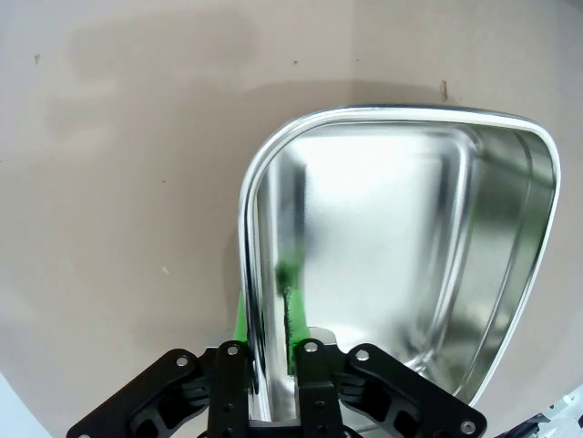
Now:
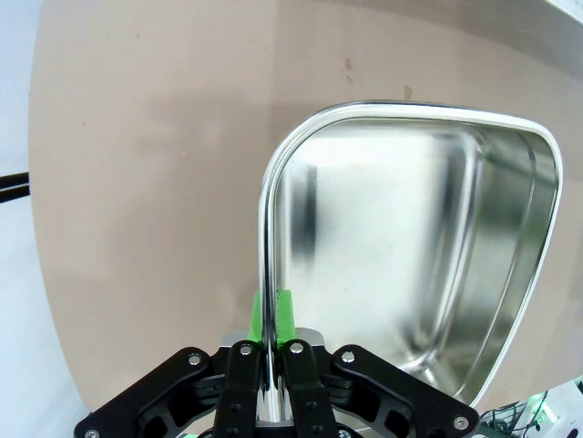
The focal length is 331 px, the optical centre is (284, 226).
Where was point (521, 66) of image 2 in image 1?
out of view
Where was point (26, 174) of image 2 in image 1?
out of view
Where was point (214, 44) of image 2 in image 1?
[201, 50]
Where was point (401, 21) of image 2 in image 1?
[526, 17]
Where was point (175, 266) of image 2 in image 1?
hidden
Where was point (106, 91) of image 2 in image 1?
[11, 166]
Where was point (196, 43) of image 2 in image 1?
[161, 51]
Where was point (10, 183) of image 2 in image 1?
out of view
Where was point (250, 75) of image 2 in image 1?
[285, 115]
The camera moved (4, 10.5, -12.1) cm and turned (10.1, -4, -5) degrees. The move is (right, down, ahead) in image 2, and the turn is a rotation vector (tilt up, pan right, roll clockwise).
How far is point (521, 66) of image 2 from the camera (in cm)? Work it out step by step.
Match in image 1: out of view, so can't triangulate
Depth by eye ≈ 24.8 cm
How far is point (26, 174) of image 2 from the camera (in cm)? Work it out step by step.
Match in image 1: out of view, so can't triangulate
Depth by eye ≈ 51.4 cm
